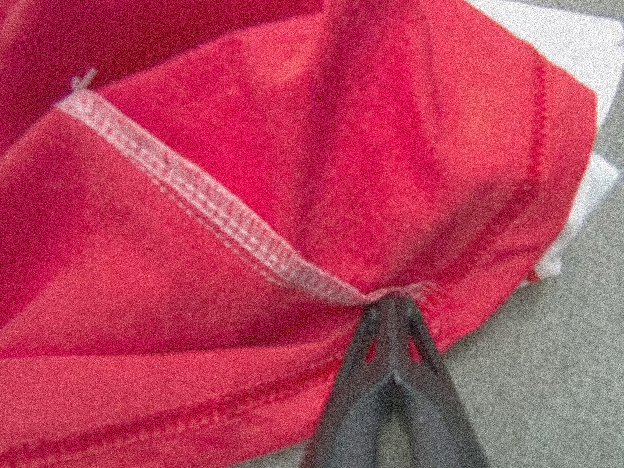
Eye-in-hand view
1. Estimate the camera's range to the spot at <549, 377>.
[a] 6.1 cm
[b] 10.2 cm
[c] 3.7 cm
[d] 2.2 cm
b
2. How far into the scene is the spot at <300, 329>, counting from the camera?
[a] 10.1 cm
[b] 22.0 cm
a
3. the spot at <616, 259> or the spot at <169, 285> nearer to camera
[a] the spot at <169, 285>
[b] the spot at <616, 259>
a
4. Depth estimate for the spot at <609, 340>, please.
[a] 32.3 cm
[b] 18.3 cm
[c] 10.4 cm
c
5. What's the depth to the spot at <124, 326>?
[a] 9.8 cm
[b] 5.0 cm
a
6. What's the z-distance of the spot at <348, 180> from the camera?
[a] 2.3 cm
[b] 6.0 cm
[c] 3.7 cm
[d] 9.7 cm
d
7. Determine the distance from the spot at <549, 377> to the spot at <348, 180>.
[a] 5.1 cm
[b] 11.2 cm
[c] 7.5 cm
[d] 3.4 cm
c
